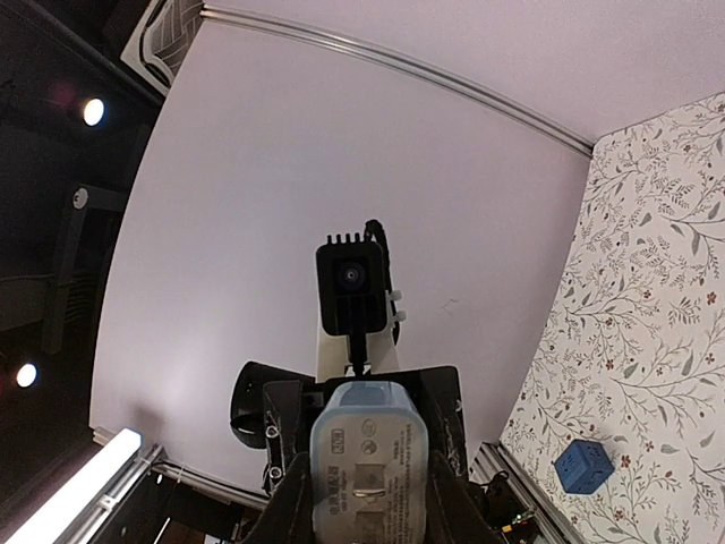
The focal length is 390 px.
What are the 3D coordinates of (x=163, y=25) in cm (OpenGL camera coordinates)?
(-131.2, 159.5, -194.5)

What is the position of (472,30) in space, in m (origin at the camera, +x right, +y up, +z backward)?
(0.186, 0.411, -0.560)

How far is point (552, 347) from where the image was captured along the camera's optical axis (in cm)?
70.2

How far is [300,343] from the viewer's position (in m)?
0.76

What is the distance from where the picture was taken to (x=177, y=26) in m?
2.05

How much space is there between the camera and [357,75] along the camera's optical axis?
29.17 inches

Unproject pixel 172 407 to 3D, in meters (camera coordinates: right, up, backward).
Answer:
(-0.421, -0.301, -0.743)

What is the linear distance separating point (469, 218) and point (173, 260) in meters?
0.62

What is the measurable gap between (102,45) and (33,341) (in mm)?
1979

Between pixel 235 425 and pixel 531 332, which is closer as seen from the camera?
pixel 235 425

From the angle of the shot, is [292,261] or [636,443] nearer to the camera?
[636,443]

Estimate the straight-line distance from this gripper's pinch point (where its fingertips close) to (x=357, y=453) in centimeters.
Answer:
1.6

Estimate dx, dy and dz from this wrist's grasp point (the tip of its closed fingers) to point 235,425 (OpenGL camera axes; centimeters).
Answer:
(-9.8, -6.3, -17.0)

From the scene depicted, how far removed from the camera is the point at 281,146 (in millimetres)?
736

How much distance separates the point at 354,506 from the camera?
8.0cm

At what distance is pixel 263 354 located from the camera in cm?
75.4

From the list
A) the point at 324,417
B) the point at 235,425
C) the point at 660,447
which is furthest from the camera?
the point at 660,447

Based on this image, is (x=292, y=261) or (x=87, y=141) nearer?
(x=292, y=261)

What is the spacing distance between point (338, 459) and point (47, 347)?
9.816 ft

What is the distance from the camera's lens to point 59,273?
6.738 ft

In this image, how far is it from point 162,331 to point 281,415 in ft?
2.27

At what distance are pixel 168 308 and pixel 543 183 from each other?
2.798 ft

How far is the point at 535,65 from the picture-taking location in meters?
0.58

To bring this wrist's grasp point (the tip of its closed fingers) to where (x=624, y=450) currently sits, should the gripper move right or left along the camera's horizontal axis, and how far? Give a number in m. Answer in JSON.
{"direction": "right", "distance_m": 0.366}

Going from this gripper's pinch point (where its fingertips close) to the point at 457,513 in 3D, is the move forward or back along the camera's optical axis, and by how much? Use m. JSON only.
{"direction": "back", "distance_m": 0.030}

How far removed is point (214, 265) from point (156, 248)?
5.35 inches

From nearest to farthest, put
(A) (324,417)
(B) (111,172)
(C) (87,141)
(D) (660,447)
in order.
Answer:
(A) (324,417) → (D) (660,447) → (C) (87,141) → (B) (111,172)
